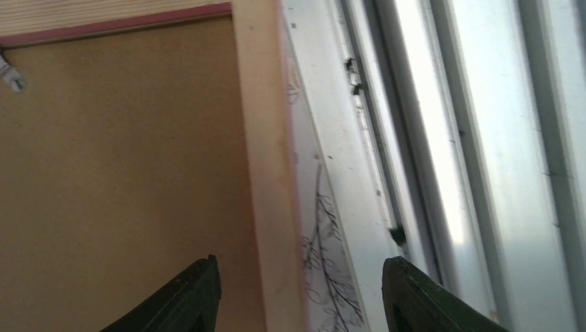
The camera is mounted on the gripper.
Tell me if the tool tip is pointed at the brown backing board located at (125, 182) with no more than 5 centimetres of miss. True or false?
False.
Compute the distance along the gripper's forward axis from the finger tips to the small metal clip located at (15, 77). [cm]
The small metal clip located at (15, 77): 6.4 centimetres.
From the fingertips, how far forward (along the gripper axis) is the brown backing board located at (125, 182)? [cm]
Still 4.6 centimetres.
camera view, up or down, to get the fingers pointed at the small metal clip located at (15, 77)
Up, in the camera frame.
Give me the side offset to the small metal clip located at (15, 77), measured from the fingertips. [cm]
Looks like 12.8 centimetres left.
